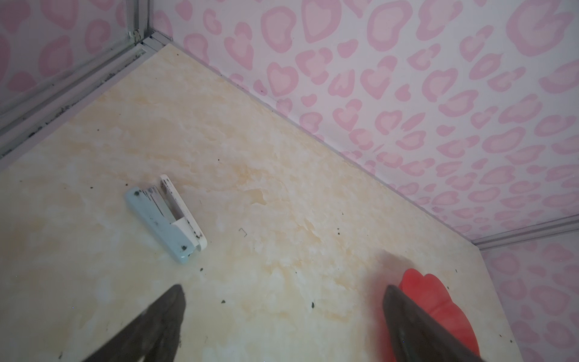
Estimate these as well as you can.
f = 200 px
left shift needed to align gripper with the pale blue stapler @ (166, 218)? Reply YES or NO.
YES
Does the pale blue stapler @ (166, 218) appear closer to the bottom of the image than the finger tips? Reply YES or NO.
NO.
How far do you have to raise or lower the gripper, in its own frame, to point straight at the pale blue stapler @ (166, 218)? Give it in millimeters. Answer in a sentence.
Go 59 mm down.
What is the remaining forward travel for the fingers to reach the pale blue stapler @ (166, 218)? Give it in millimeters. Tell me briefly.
The pale blue stapler @ (166, 218): 139 mm.
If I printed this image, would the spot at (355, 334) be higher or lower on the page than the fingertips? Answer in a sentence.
The spot at (355, 334) is lower in the image.
